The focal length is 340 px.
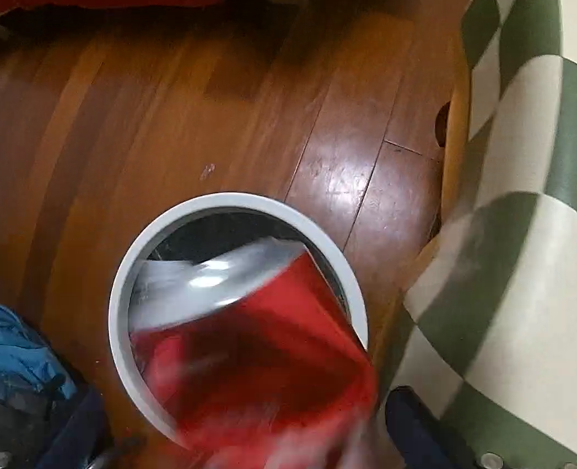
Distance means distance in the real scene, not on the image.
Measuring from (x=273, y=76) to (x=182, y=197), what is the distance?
288mm

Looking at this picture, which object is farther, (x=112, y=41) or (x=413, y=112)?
(x=112, y=41)

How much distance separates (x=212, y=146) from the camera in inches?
23.90

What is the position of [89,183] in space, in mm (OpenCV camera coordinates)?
(-436, -131, 665)

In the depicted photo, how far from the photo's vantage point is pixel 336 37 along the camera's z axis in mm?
586

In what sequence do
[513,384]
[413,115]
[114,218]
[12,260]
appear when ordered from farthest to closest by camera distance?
[12,260] → [114,218] → [413,115] → [513,384]

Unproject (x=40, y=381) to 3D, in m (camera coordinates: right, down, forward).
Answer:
(-0.473, 0.267, 0.478)

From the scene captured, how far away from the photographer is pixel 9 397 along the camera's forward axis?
398 millimetres

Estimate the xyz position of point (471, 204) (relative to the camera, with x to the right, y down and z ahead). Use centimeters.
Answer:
(11.1, -2.2, 18.5)

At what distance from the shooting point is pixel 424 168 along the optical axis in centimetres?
52.3

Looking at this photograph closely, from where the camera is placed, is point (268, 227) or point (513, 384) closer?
point (513, 384)

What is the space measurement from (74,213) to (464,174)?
29.57 inches

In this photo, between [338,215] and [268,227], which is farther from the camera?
[338,215]

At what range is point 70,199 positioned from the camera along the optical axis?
26.48 inches

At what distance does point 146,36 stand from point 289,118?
46.1 cm

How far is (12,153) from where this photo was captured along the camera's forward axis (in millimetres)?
766

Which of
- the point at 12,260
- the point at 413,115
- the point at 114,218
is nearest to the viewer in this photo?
the point at 413,115

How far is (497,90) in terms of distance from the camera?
17.2 cm

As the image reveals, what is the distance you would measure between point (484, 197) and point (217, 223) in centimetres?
24.1

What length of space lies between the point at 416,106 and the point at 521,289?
52.3cm

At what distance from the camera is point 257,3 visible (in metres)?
0.637

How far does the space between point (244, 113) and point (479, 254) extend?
544mm

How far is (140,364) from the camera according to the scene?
299mm
